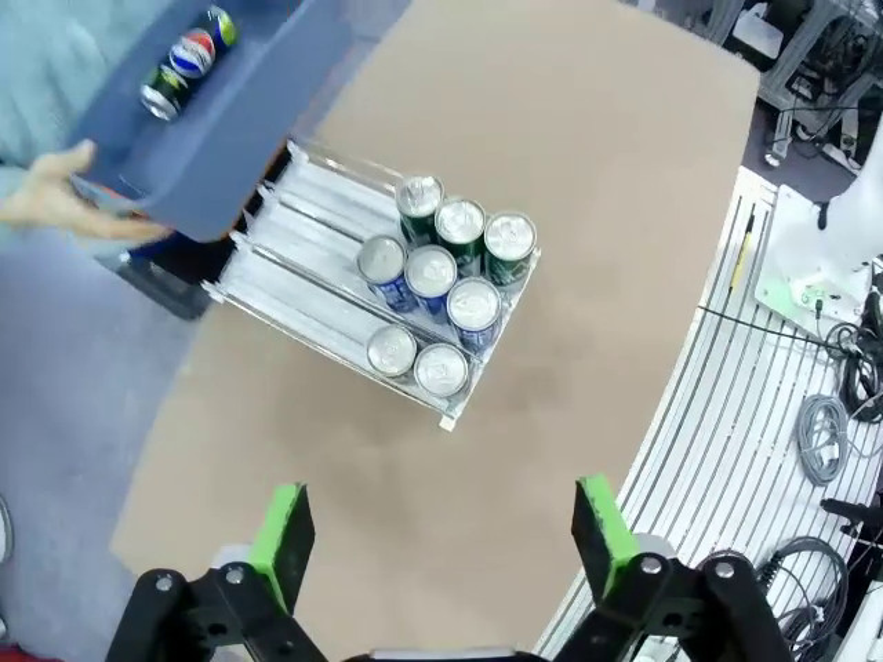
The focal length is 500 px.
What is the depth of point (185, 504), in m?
0.604
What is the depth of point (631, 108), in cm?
65.0
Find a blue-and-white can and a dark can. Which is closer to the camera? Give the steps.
Blue-and-white can: pixel (431, 272), depth ≈ 48.2 cm
Dark can: pixel (170, 88), depth ≈ 39.1 cm
Comparison: 39.1 < 48.2
Closer to the camera: dark can
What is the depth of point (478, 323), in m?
0.470
